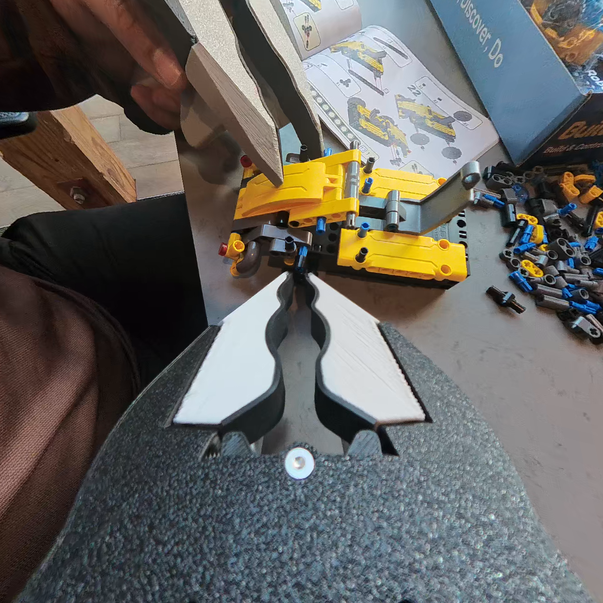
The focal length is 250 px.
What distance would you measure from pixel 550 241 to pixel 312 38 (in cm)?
27.3

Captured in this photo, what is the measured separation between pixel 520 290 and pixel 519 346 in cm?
4.1

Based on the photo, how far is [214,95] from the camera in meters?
0.119

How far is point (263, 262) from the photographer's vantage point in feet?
0.576

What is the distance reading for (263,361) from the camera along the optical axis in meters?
0.080

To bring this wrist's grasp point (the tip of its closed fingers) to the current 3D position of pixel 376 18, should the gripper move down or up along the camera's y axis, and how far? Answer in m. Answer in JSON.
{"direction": "up", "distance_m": 0.291}

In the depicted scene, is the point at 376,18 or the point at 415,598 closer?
the point at 415,598

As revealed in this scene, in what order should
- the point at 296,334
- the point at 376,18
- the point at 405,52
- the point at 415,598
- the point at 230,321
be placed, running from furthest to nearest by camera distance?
1. the point at 376,18
2. the point at 405,52
3. the point at 296,334
4. the point at 230,321
5. the point at 415,598

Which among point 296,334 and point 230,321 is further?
point 296,334

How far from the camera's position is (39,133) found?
62.8cm

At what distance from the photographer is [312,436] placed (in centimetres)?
14.2

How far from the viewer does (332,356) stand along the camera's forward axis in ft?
0.271

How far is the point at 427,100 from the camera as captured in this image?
0.758 feet

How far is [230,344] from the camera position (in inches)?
3.42

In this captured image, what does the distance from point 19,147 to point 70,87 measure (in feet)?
2.434

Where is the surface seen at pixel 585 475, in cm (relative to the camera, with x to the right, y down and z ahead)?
(15.7, 9.7, 14.0)

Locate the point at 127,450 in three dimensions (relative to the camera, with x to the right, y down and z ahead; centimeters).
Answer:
(-3.9, 3.4, 5.7)

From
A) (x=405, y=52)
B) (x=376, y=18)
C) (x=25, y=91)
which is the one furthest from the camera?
(x=376, y=18)

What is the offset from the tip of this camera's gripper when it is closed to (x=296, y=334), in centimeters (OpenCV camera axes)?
(-0.2, 3.5, 0.8)

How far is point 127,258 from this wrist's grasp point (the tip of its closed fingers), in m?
0.247

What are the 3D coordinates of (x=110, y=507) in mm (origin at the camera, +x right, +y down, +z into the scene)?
(-37, 40, 49)

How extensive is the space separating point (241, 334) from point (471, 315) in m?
0.156

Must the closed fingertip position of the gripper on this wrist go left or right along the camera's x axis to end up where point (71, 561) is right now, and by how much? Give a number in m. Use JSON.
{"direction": "left", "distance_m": 0.038}

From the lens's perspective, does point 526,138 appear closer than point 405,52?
Yes

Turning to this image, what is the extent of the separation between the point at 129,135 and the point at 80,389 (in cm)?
133.4

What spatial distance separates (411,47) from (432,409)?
0.354 m

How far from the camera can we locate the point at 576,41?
0.740 ft
